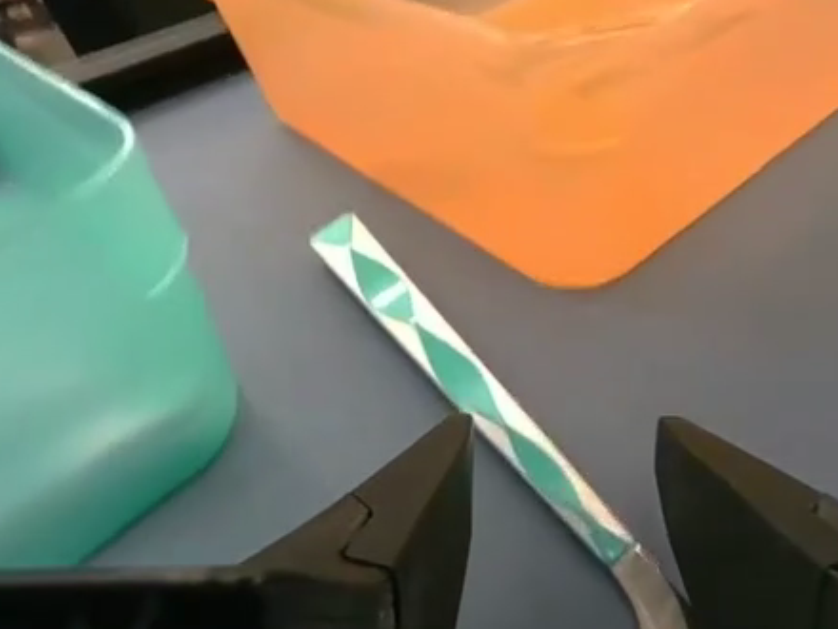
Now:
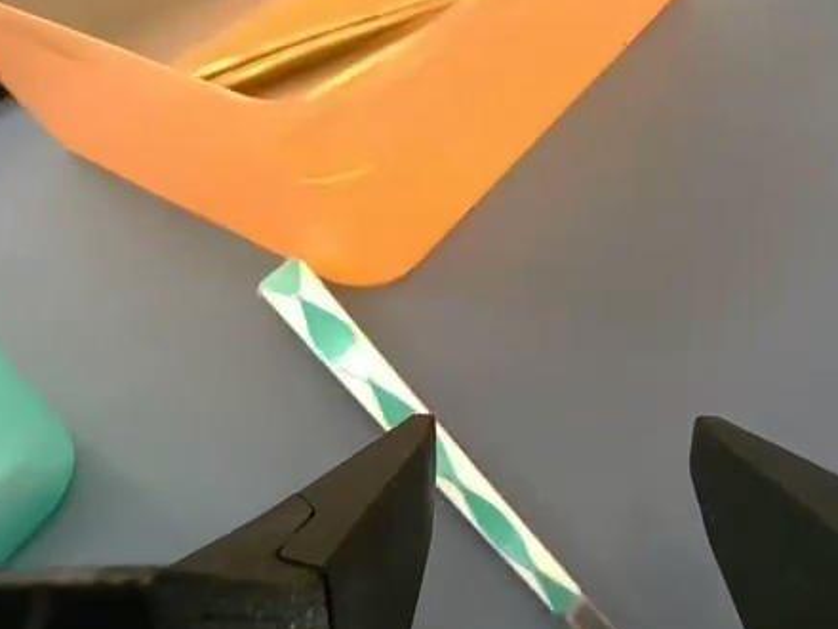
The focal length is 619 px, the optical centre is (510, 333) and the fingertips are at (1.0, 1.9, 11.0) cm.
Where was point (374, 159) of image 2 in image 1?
[626, 132]
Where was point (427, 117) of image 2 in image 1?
[689, 94]
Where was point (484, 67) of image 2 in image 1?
[757, 52]
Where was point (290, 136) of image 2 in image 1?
[540, 87]
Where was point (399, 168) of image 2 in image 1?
[646, 147]
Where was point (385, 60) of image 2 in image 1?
[658, 22]
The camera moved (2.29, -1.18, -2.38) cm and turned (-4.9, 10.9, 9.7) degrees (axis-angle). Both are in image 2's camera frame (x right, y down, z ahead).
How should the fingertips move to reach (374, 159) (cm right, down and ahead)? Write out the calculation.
In image 1: (626, 132)
Lens distortion: small
With the camera's turn undone = (626, 132) rotated by (4.9, -10.9, -9.7) degrees = (469, 67)
Parallax in x = 469 - 374 = 95 px
Pixels from centre = 469 - 510 = -41 px
Depth = (focal length * move right - pixels from centre * move ahead) / parallax = (619 * 2.29 - (-41) * (-2.38)) / 95 = (1417.51 - 97.58) / 95 = 1319.93 / 95 = 13.9 cm
Right of the camera = (x - centre x) * depth / focal length = (374 - 510) * 13.9 / 619 = -3.1 cm
Down from the camera = (y - centre y) * depth / focal length = (159 - 333) * 13.9 / 619 = -3.9 cm
Offset = (right, down, depth) - fingertips = (-3.1, -3.9, 13.9) - (1.0, 1.9, 11.0) = (-4.1, -5.8, 2.9) cm
Between the fingers? no
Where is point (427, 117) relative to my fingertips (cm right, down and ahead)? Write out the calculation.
In image 1: (689, 94)
Lens distortion: small
With the camera's turn undone = (689, 94) rotated by (4.9, -10.9, -9.7) degrees = (525, 22)
Parallax in x = 525 - 427 = 98 px
Pixels from centre = 525 - 510 = 15 px
Depth = (focal length * move right - pixels from centre * move ahead) / parallax = (619 * 2.29 - 15 * (-2.38)) / 98 = (1417.51 - (-35.7)) / 98 = 1453.21 / 98 = 14.8 cm
Right of the camera = (x - centre x) * depth / focal length = (427 - 510) * 14.8 / 619 = -2.0 cm
Down from the camera = (y - centre y) * depth / focal length = (117 - 333) * 14.8 / 619 = -5.2 cm
Offset = (right, down, depth) - fingertips = (-2.0, -5.2, 14.8) - (1.0, 1.9, 11.0) = (-3.0, -7.1, 3.8) cm
Between the fingers? no
